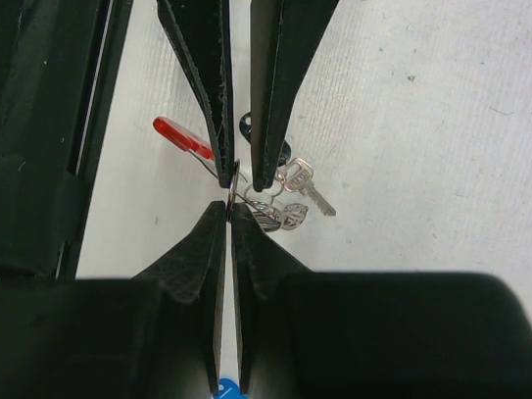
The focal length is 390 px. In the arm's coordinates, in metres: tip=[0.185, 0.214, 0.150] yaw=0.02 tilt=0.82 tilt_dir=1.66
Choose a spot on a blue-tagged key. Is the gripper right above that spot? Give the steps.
Blue-tagged key: pixel (227, 385)
Spot straight below the gripper: (244, 178)
Offset right in the picture ≈ -0.011 m
Offset up in the picture ≈ -0.168 m
Picture right, in the arm's axes = (cos(yaw), sin(yaw)) = (cos(0.02), sin(0.02)) = (1.000, 0.020)
Picture up, in the arm's axes = (-sin(yaw), cos(yaw)) = (-0.020, 1.000)
Move = offset right × picture right + offset up × picture up = -0.011 × (1.000, 0.020) + (-0.168) × (-0.020, 1.000) = (-0.008, -0.168) m
Target = tip + move = (0.185, 0.214) + (-0.008, -0.168) = (0.177, 0.046) m
Length of the move = √((-0.008)² + (-0.168)²) = 0.168 m
Lined up (within 0.02 m)? 0.168 ≥ 0.02, so no
